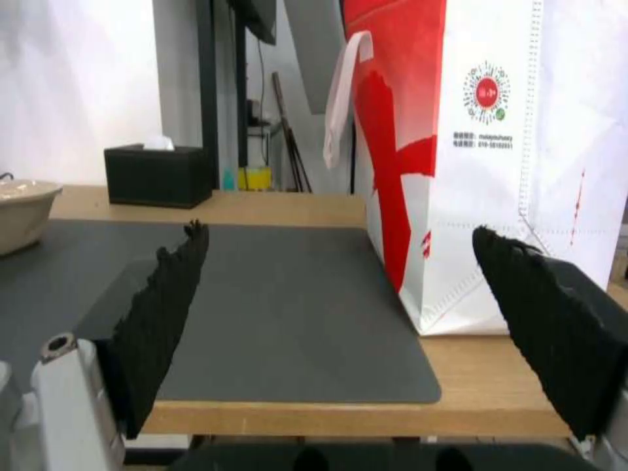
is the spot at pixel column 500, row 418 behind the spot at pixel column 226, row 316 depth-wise No.
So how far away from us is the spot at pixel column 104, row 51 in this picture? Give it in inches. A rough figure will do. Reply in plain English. Along the camera's viewing axis, the spot at pixel column 104, row 51 is 32in out.
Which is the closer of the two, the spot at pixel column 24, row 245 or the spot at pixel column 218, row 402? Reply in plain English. Comparing how far the spot at pixel column 24, row 245 and the spot at pixel column 218, row 402 are from the camera, the nearer is the spot at pixel column 218, row 402.
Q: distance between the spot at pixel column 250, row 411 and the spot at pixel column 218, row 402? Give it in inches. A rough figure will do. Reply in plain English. The Euclidean distance from the spot at pixel column 250, row 411 to the spot at pixel column 218, row 402 measures 1in.
